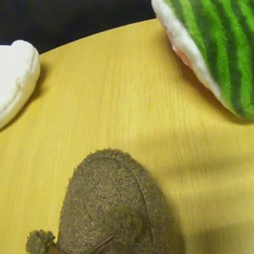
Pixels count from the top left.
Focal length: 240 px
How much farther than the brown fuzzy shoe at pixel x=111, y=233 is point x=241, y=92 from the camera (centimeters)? approx. 9.4 cm
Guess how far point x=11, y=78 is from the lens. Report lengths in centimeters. approx. 36.8 cm
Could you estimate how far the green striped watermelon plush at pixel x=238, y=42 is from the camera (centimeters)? approx. 20.3 cm
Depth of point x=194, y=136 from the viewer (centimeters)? approx. 25.1 cm
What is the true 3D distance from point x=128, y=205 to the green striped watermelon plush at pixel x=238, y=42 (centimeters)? approx. 19.0 cm
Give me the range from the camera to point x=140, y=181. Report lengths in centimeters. approx. 16.0 cm
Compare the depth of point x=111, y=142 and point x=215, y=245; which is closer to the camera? point x=215, y=245
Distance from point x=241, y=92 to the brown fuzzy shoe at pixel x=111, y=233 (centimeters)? approx. 18.5 cm
